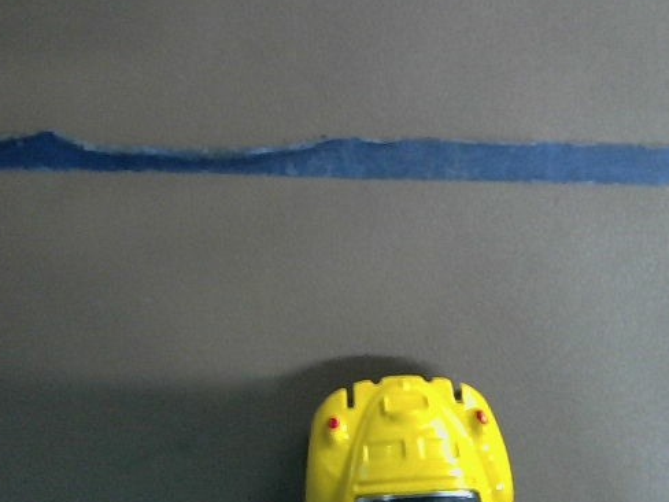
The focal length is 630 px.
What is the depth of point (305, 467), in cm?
16.3
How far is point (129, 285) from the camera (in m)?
0.154
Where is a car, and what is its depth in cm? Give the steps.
Position in the image: (407, 471)
Edges: (307, 470), (510, 470)
Apparent size = 510 - 307 = 203 px
Real size ≈ 4.4 cm
Depth = focal length × real size / apparent size = 630 × 4.4 / 203 = 13.7 cm
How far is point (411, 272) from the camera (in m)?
0.158
